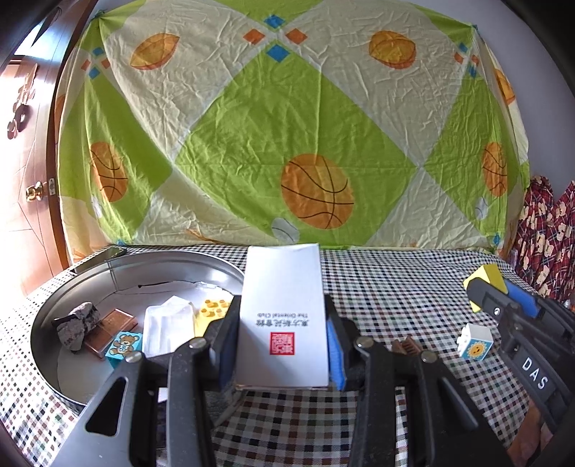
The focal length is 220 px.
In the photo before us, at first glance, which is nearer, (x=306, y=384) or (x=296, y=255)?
(x=306, y=384)

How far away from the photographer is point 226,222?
0.480 m

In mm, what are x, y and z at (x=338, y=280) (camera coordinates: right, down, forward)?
(98, 60, 364)

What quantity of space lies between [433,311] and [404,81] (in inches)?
18.72

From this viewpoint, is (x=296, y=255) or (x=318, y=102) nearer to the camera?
(x=296, y=255)

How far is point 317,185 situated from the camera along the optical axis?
42.7cm

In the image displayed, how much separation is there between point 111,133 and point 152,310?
479 millimetres

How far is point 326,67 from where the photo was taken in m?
0.332

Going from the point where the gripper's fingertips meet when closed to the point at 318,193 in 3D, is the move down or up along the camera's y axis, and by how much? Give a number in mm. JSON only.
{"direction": "up", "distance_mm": 140}

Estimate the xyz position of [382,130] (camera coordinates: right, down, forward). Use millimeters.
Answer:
(212, -240, 378)

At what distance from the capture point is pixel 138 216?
0.449 metres

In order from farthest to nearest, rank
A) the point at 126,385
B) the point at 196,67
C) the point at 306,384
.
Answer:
the point at 196,67, the point at 306,384, the point at 126,385

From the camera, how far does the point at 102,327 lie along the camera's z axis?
0.180 meters

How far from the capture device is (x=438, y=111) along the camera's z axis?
346 millimetres

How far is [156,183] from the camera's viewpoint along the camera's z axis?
435 mm

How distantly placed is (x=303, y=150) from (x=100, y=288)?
0.432 metres

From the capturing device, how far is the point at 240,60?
32.6 centimetres

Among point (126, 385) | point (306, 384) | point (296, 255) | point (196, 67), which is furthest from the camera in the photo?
point (196, 67)

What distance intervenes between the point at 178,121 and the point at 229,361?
1.536 feet

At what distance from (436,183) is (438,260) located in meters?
0.185

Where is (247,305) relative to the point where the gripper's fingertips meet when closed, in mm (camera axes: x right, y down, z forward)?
(-16, -6, -29)

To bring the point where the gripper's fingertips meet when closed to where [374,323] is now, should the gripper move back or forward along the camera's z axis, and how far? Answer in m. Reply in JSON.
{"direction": "forward", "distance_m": 0.123}

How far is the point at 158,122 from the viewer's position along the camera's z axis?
372mm

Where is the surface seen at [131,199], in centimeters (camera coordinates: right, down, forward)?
(-36.2, -11.2, 43.5)

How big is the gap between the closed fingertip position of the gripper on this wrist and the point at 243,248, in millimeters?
370

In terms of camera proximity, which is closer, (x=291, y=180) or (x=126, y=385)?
(x=126, y=385)

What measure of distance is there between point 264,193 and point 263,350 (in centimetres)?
38.3
